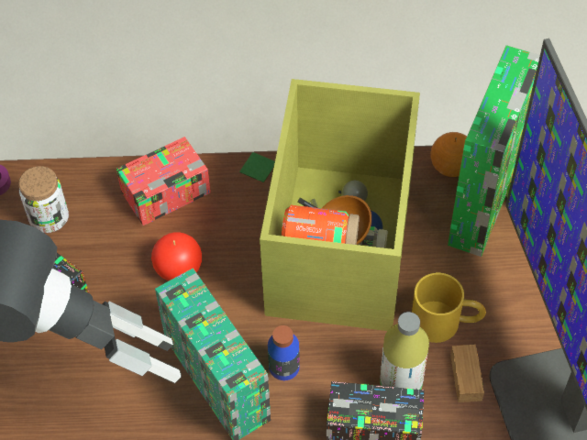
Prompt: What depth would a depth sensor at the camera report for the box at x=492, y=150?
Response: ~5.8 feet.

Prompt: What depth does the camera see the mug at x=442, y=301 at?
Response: ~6.4 feet.

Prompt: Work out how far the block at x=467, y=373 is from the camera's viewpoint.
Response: ~6.1 feet.

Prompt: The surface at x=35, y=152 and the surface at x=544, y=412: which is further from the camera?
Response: The surface at x=35, y=152.

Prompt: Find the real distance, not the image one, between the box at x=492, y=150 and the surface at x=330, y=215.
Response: ~0.8 feet.

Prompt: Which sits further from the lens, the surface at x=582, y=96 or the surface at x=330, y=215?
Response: The surface at x=582, y=96.

